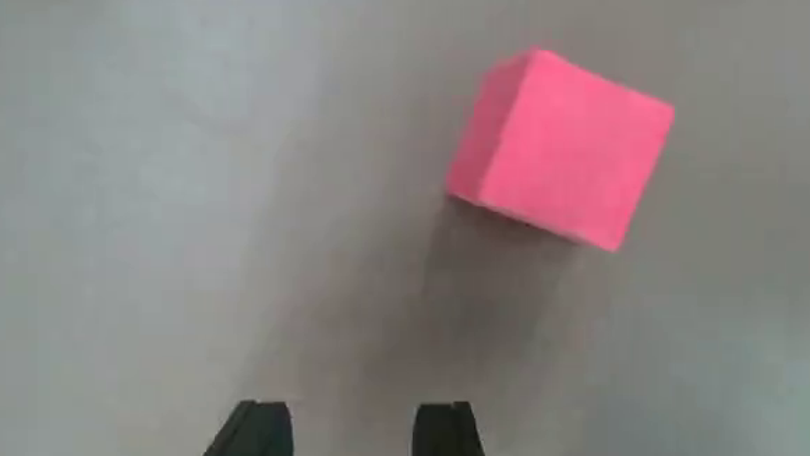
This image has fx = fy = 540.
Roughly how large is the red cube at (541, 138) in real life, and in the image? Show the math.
True size ~ 7.8 cm
Edges: (473, 112), (647, 180)
Apparent size = sqrt((647 - 473)**2 + (180 - 112)**2) = 187 px
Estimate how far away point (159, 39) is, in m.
0.226
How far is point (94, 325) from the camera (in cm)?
24.2
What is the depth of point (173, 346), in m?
0.249
